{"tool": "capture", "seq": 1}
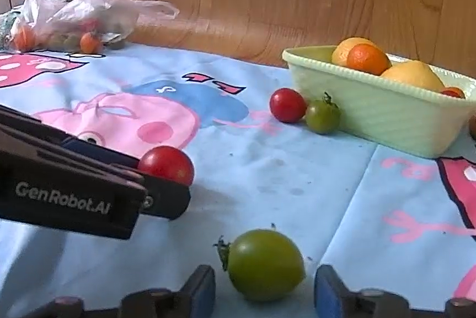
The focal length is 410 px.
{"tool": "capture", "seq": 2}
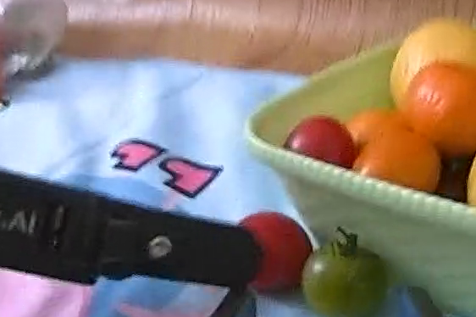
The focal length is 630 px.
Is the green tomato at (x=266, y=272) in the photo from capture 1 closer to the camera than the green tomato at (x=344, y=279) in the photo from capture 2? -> yes
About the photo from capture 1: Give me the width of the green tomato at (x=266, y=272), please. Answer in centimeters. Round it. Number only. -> 3
